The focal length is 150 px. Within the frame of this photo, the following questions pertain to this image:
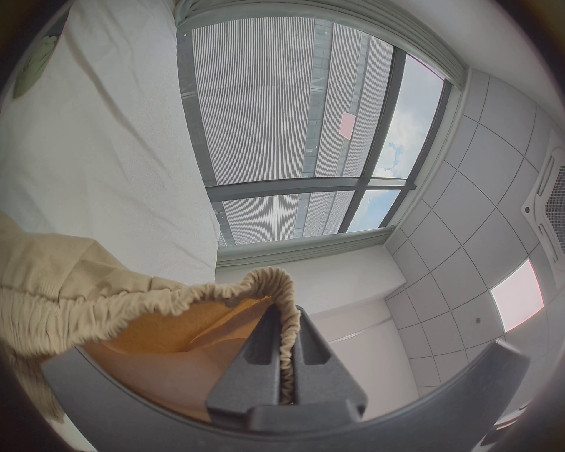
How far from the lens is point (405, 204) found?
1.92 meters

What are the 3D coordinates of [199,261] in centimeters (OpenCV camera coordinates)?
(-53.3, 22.7, 89.6)

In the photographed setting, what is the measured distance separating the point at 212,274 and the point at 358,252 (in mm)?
2187

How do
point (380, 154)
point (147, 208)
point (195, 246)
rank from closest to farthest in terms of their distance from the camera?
1. point (147, 208)
2. point (195, 246)
3. point (380, 154)

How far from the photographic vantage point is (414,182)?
1709mm

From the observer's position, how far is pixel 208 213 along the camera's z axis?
3.937ft

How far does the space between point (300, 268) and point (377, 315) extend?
1801mm

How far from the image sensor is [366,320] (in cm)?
219.3

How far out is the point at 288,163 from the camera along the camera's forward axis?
1343 mm

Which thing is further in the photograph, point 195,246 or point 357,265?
point 357,265

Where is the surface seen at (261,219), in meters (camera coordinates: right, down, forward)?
(-0.227, -0.069, 1.639)

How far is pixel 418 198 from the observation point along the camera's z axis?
5.435 ft

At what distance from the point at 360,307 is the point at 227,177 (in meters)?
2.85

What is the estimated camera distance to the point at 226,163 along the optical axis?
120.9 cm

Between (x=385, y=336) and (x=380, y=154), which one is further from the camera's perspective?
(x=385, y=336)

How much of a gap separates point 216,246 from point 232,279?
2.596 feet

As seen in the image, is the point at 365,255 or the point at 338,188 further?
the point at 365,255

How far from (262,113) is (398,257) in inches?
109.77

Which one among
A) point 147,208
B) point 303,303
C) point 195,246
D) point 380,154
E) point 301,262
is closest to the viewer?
point 147,208

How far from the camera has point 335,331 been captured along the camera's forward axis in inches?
82.39

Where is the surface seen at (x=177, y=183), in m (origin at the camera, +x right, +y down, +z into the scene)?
(-0.556, -0.228, 0.696)

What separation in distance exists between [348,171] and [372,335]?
263.5 centimetres

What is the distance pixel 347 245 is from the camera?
2185 mm
